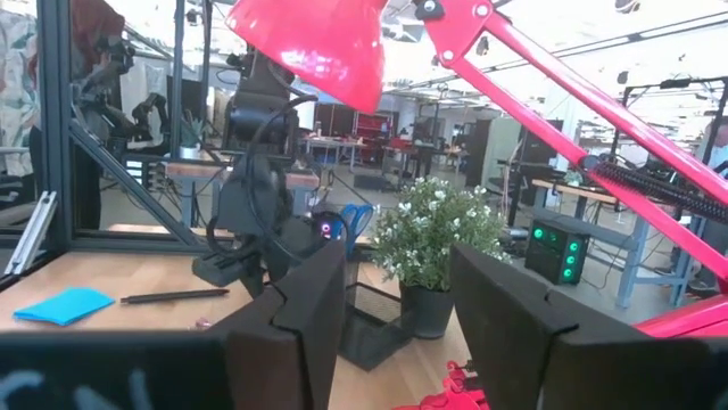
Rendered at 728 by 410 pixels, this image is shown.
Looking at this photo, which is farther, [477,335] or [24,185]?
[24,185]

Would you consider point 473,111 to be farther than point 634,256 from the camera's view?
Yes

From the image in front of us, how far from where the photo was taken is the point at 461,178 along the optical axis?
4549 millimetres

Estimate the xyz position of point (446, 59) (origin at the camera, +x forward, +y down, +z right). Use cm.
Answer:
(24.7, -9.5, 5.6)

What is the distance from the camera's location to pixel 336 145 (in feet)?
14.80

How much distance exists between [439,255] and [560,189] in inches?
134.59

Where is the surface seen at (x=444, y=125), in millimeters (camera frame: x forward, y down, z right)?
(4569, -947, 1004)

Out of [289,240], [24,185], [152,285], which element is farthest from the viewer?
[24,185]

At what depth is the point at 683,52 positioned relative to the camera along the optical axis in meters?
3.64

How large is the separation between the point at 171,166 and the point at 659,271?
389.7 cm

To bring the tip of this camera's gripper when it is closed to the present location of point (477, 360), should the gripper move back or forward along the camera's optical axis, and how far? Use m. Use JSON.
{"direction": "back", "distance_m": 0.022}

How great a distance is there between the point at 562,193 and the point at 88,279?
370.1 centimetres

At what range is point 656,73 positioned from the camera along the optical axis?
377.2 centimetres

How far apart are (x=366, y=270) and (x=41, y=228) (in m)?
0.58

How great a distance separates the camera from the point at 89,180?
710 mm

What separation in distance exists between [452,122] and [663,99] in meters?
2.10

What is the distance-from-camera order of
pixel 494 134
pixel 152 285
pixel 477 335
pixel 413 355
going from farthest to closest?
pixel 494 134, pixel 152 285, pixel 413 355, pixel 477 335

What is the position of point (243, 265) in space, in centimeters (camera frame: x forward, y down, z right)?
(44.1, 7.5, -14.1)

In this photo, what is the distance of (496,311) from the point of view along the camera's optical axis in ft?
0.25

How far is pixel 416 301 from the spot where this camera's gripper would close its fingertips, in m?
0.42

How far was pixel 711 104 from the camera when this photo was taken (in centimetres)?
339.5

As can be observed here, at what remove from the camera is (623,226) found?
3475 millimetres

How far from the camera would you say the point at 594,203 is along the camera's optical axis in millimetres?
3591

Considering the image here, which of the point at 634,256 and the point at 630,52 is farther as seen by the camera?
the point at 630,52

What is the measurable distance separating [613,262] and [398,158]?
8.192 ft

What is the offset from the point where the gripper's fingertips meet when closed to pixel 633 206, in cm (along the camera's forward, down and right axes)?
(11.9, -1.6, 15.7)

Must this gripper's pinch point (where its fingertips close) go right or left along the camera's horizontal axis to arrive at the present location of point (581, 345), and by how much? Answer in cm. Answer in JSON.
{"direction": "right", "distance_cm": 2.1}
